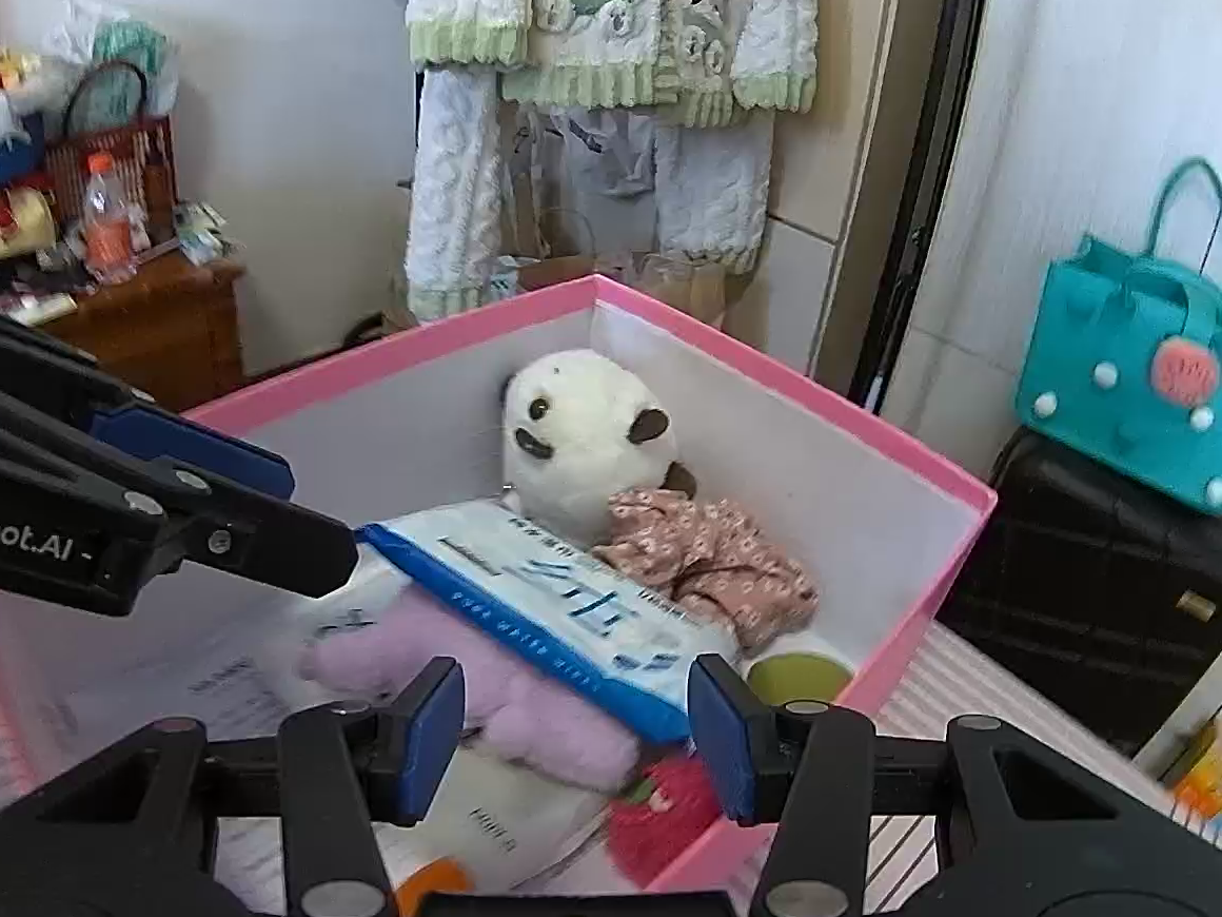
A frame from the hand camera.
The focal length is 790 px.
Farther one, the black suitcase at pixel <1111, 612> or the white plush at pixel <579, 433>? Reply in plain English. Looking at the black suitcase at pixel <1111, 612> and the white plush at pixel <579, 433>, the one further back is the black suitcase.
Hey, how wide's the white plush at pixel <579, 433>? (in inches) Reply in plain English. The real width of the white plush at pixel <579, 433> is roughly 2.9 inches.
Given the purple plush at pixel <500, 686> and the floral cloth at pixel <701, 554>, return the one closer to the camera. Reply in plain English. Depth-wise, of the purple plush at pixel <500, 686> and the floral cloth at pixel <701, 554>, the nearer is the purple plush.
For this image, determine the depth of the pink box at pixel <795, 391>. (in inches) Reply in plain English. Measured from the camera, the pink box at pixel <795, 391> is 11.8 inches away.
